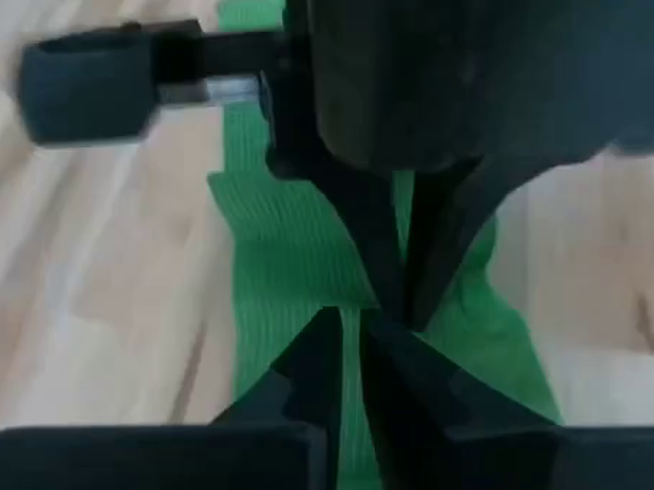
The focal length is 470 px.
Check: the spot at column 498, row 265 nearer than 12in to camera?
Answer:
yes
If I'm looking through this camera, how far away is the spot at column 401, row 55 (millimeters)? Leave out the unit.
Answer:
56
